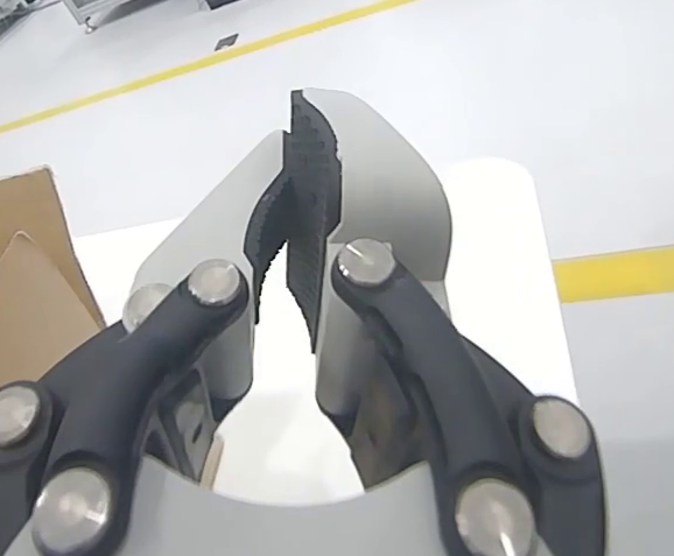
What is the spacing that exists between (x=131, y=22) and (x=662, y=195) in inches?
126.39

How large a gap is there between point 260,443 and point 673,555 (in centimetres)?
71.6

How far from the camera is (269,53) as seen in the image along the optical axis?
2270 mm

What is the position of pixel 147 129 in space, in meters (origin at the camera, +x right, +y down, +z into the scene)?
(-0.812, -0.595, 2.230)

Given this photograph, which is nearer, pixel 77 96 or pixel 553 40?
pixel 553 40

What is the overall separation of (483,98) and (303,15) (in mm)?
1189

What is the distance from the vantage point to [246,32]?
250.2 centimetres

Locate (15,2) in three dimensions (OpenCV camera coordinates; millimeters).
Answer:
(-3032, -2475, 4548)

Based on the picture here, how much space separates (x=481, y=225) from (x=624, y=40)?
1.384 m

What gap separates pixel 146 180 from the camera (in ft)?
6.538

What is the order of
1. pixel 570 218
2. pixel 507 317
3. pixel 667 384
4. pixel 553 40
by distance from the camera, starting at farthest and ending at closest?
pixel 553 40
pixel 570 218
pixel 667 384
pixel 507 317

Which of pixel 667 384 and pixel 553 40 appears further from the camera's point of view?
pixel 553 40

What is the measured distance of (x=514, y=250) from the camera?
499 millimetres

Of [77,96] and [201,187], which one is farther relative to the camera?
[77,96]

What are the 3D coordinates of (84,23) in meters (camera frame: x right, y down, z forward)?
(-1.701, -1.630, 3.320)

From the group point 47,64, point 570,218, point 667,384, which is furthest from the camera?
point 47,64

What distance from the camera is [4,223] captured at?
0.366 meters

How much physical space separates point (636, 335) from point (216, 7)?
2660 millimetres

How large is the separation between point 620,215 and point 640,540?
2.024ft

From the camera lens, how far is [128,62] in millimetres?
2798

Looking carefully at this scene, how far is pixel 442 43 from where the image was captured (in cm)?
185.2

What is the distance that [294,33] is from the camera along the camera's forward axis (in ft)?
7.557

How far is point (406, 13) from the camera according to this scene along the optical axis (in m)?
2.068
